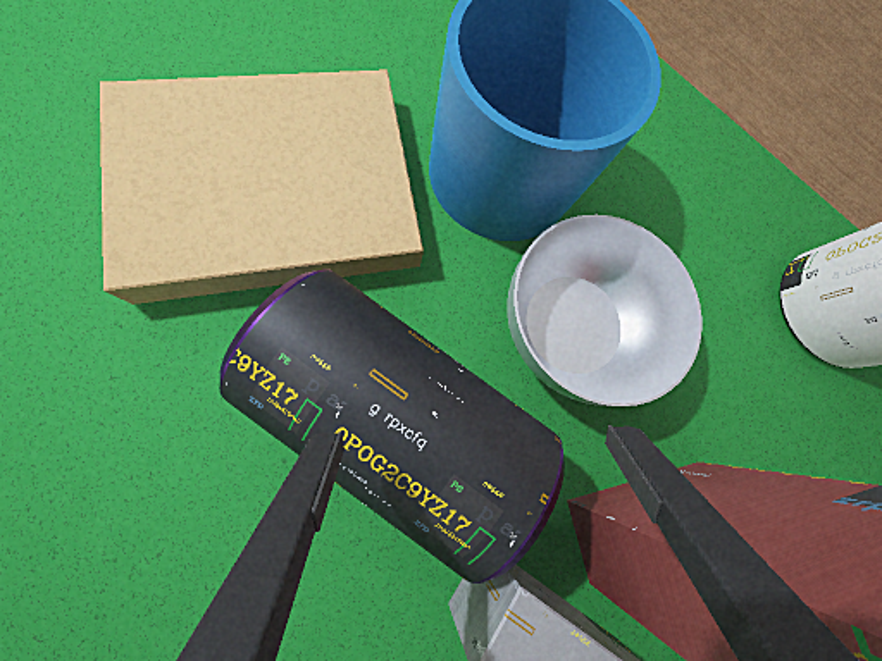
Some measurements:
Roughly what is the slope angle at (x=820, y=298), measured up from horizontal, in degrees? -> 90°
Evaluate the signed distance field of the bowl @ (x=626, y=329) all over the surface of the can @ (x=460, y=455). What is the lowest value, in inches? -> 0.7 inches
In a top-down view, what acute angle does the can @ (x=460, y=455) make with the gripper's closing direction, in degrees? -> 37°
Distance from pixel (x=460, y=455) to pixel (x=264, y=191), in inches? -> 6.0 inches
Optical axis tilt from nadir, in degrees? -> 15°
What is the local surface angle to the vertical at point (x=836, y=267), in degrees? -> 0°
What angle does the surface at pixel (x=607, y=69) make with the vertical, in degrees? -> 0°
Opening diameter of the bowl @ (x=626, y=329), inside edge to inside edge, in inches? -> 3.5 inches
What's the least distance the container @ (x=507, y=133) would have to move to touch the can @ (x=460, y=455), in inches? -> 2.9 inches
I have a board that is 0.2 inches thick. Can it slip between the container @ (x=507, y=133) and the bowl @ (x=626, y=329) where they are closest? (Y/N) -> Y
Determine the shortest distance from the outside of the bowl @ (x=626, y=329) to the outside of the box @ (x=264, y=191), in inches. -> 1.8 inches
